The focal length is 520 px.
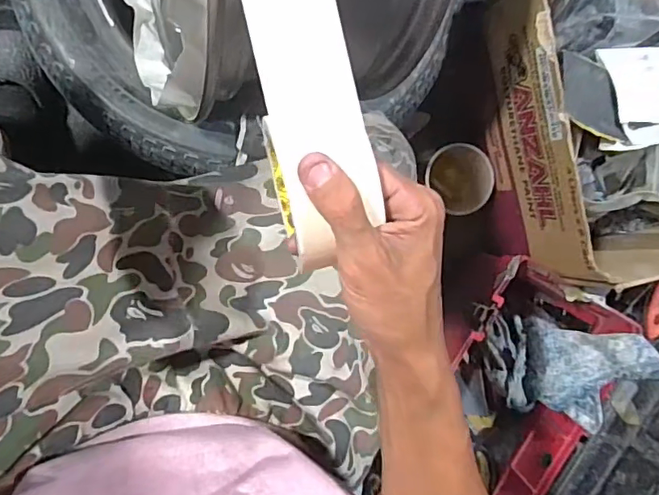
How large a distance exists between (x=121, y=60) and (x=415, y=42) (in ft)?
1.101

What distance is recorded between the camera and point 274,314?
0.482 metres

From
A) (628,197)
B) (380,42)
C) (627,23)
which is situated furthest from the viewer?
(628,197)

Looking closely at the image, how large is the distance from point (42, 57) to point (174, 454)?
1.463ft

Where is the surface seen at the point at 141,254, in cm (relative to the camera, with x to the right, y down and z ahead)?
(-15.0, 0.5, 41.7)

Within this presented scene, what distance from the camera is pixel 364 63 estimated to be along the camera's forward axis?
465 millimetres

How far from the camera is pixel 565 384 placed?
68.5cm

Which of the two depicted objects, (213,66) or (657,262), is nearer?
(213,66)

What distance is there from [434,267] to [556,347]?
1.582 ft

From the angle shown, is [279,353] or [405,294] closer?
[405,294]

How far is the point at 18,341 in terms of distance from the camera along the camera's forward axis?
33.4 centimetres

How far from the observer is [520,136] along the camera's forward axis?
63.1 centimetres

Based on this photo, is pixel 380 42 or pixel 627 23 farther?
pixel 627 23

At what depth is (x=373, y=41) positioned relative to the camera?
444 millimetres

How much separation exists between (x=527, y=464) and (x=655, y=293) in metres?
0.303

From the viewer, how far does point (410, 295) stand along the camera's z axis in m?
0.283

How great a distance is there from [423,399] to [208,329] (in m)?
0.190

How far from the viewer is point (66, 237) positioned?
0.359 metres

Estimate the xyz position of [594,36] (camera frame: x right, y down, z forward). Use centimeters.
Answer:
(29.2, -23.3, 57.1)

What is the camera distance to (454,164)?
0.788m

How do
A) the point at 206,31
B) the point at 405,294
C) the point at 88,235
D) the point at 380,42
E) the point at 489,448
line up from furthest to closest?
the point at 489,448
the point at 380,42
the point at 88,235
the point at 206,31
the point at 405,294

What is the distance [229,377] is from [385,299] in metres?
0.241

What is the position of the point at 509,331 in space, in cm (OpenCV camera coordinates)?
(25.1, 11.5, 74.9)
